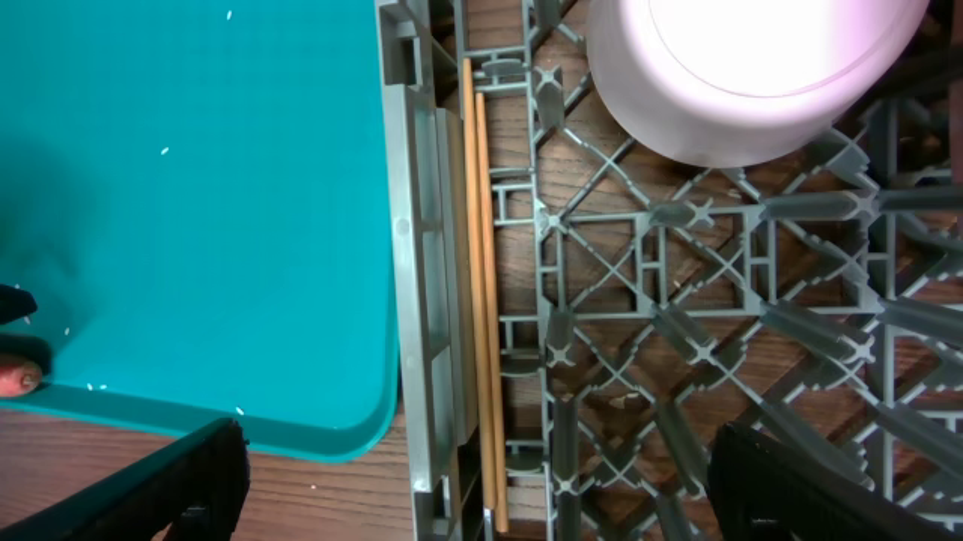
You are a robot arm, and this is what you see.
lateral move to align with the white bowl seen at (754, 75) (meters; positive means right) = +0.092
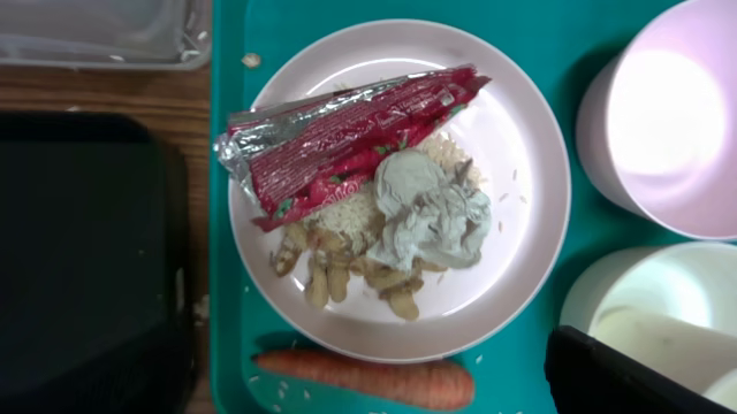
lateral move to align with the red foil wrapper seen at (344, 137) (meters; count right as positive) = -0.011
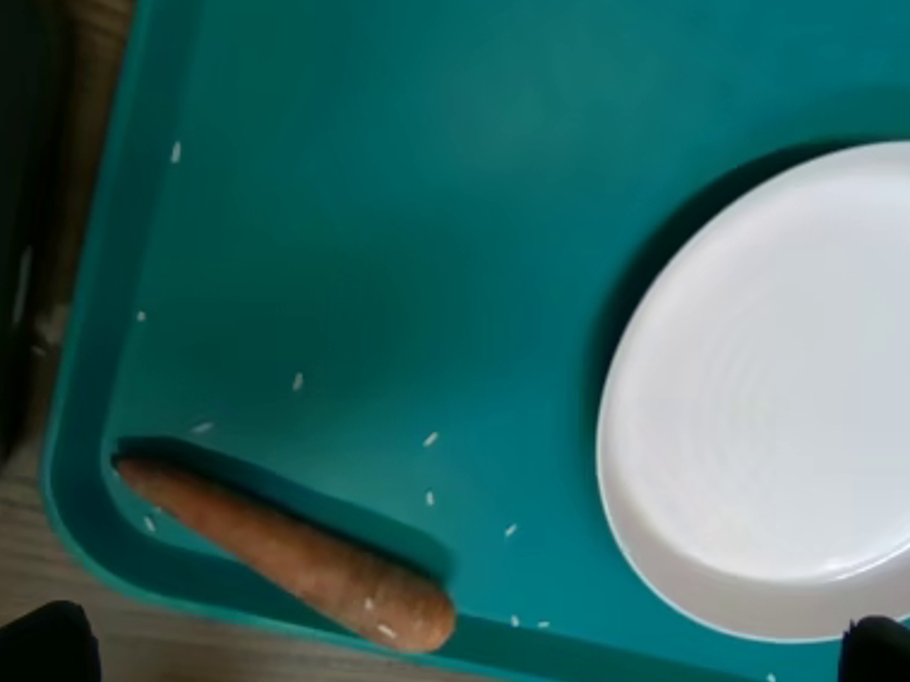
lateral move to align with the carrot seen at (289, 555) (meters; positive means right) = -0.061
